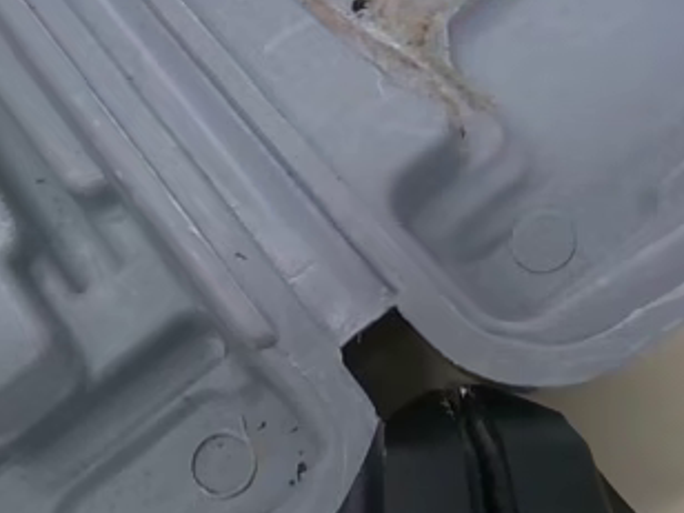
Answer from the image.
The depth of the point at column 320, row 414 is 3.6 inches.
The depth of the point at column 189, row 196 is 4.1 inches.
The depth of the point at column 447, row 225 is 4.1 inches.
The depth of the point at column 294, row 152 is 4.0 inches.
